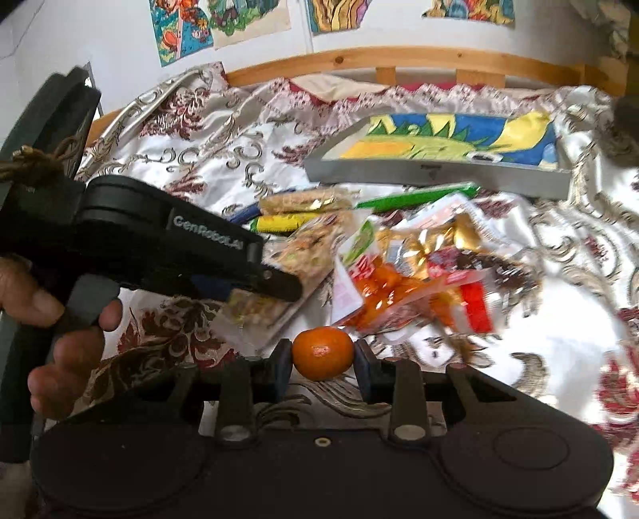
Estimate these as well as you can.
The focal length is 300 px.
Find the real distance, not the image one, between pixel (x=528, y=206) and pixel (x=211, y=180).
Roughly 41.9 centimetres
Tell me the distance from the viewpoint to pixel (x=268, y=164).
Roughly 50.4 centimetres
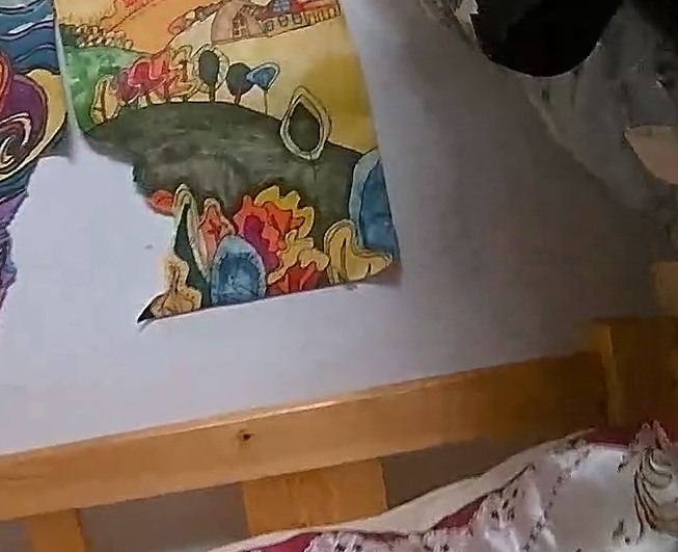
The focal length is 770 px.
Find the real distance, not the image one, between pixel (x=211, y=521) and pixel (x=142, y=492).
Roughly 6.3 centimetres
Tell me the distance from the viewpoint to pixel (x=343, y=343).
Roughly 70.0 centimetres
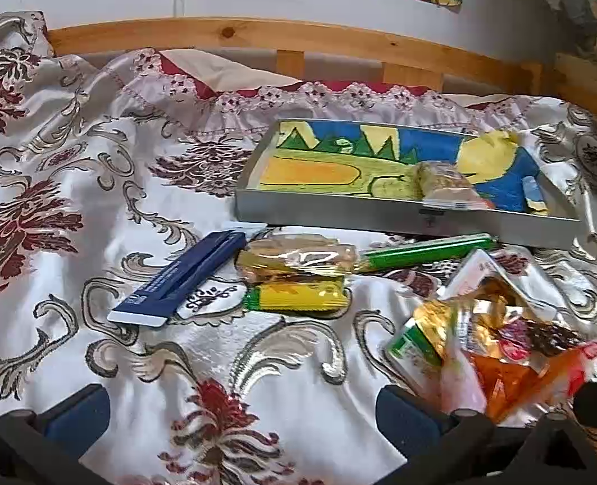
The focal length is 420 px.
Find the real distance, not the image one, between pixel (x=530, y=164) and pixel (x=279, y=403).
Roughly 46.6 centimetres
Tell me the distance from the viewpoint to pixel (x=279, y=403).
Roughly 21.3 centimetres
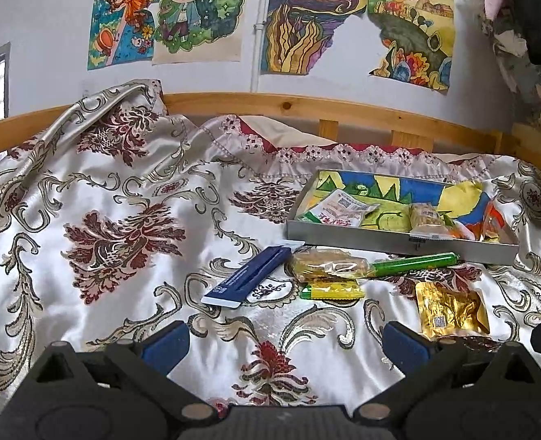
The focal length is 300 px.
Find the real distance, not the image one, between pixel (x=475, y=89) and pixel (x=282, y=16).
Roughly 58.5 centimetres
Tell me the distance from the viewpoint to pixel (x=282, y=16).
Roughly 67.9 centimetres
